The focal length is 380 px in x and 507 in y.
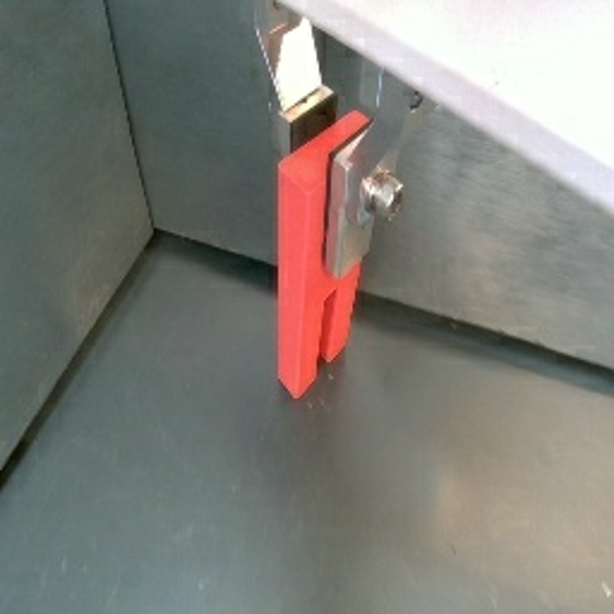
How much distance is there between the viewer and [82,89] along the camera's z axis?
22.6 centimetres

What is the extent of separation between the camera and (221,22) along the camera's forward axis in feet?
0.75

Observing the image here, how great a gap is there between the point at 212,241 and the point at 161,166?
51 millimetres

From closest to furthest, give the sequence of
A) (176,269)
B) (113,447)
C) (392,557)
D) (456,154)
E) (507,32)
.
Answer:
1. (507,32)
2. (392,557)
3. (113,447)
4. (456,154)
5. (176,269)

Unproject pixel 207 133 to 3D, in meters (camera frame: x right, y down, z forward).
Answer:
(-0.058, -0.083, 0.234)

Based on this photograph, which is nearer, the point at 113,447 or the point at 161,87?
the point at 113,447

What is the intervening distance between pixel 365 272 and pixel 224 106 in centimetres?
11.6

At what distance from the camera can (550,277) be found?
19.6 cm

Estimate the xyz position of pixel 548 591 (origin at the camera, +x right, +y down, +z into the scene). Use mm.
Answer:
(102, 87, 153)

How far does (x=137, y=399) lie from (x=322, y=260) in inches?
4.48

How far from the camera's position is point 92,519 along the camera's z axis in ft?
0.54

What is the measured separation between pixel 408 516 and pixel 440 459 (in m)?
0.03

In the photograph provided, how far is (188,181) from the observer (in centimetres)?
23.8

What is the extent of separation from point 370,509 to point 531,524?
7.1cm

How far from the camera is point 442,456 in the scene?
0.18 meters

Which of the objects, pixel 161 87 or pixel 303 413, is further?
pixel 161 87

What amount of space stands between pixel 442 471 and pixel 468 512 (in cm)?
1.7

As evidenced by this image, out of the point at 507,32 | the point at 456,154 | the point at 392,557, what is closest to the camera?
the point at 507,32

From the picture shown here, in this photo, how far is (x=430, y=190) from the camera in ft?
0.68

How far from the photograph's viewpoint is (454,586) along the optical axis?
0.15 metres

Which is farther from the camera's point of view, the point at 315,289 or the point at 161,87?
the point at 161,87

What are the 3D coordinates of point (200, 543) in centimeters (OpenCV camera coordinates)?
(-4.3, 7.6, 16.1)

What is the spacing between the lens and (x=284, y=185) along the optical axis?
0.13 m
